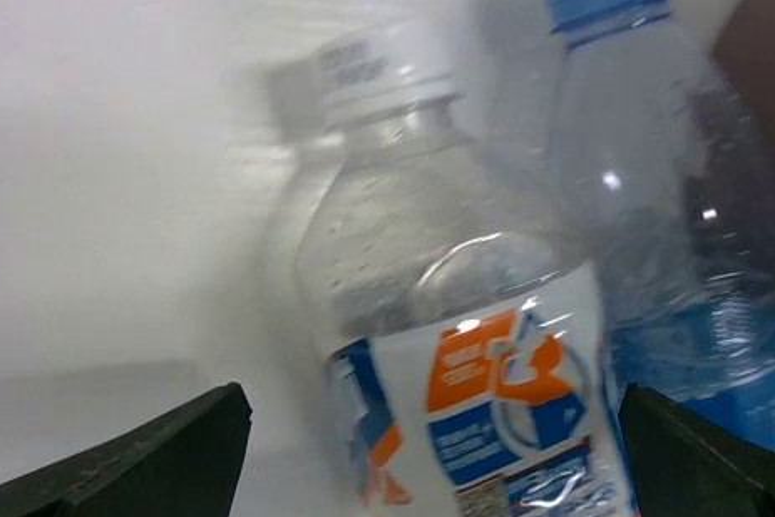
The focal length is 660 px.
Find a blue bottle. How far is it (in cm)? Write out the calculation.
Location: (688, 253)
Endpoints: (591, 224), (774, 178)
Span in pixels = √((774 - 591)² + (224 - 178)²) = 189 px
Real span ≈ 4.9 cm
Distance = focal length · real span / span in pixels = 660 · 4.9 / 189 = 17.1 cm
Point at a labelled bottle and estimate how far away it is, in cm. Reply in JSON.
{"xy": [482, 470], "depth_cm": 13.9}
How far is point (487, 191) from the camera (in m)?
0.14
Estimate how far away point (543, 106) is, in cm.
19.8
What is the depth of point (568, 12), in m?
0.17
